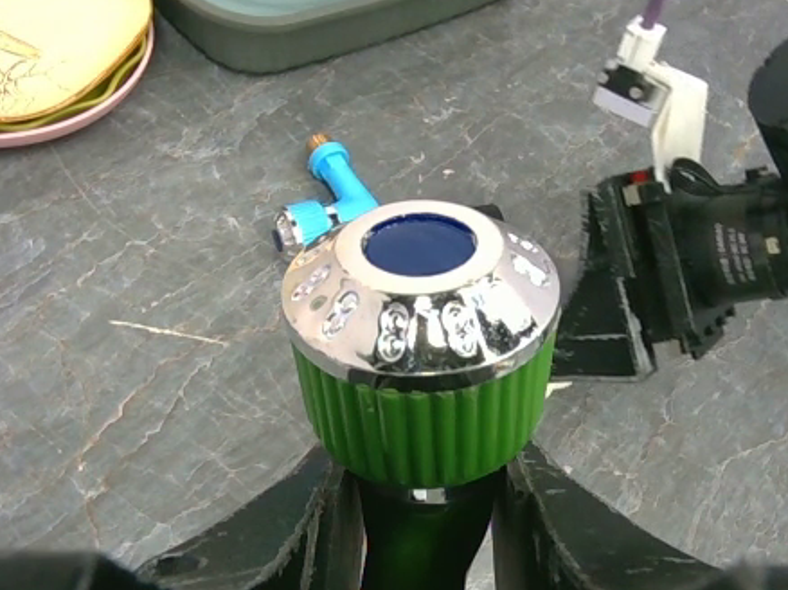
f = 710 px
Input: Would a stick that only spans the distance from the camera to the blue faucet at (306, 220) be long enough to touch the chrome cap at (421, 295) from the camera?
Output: Yes
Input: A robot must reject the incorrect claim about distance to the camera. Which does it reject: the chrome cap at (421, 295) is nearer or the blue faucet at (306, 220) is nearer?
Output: The blue faucet is nearer
